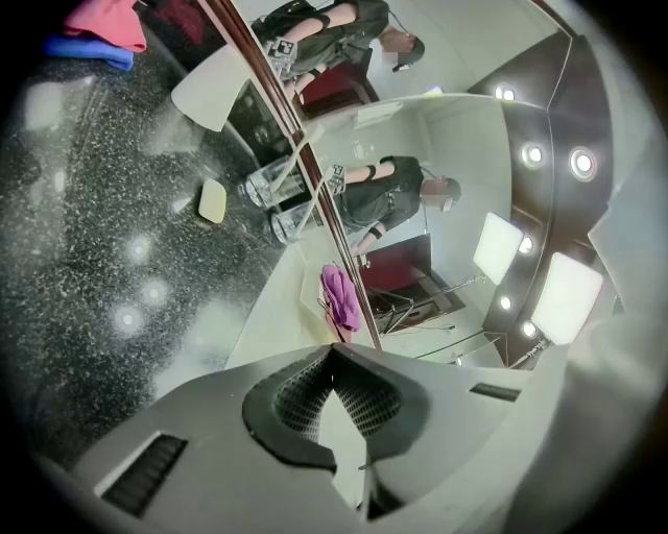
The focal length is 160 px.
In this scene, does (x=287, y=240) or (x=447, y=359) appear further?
(x=447, y=359)

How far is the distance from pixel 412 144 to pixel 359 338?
2.039 meters

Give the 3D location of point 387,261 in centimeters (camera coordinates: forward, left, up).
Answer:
(201.6, -74.4, 3.5)

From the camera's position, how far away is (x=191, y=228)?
0.132 m

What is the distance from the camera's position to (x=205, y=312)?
12.4cm

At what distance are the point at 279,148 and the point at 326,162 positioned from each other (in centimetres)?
152.0

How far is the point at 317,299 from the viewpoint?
1.014 feet

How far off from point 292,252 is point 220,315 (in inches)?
10.20

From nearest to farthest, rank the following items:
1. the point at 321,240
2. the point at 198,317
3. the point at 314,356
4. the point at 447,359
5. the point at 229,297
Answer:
1. the point at 314,356
2. the point at 198,317
3. the point at 229,297
4. the point at 321,240
5. the point at 447,359

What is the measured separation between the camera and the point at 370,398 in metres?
0.066

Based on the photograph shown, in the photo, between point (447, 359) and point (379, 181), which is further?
point (447, 359)

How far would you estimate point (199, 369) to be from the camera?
94mm

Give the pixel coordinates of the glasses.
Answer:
(287, 223)

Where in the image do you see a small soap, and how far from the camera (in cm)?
(213, 199), 15.6 cm

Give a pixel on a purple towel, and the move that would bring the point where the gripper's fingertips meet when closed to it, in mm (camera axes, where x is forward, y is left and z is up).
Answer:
(340,297), offset (254, -14, -26)

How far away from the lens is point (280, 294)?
10.72 inches

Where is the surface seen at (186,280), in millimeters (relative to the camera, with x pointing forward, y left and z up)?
(114, 134, -15)

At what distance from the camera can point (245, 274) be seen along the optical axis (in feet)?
0.659

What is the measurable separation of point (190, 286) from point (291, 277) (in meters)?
0.227

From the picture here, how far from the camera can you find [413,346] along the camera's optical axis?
1.377 meters
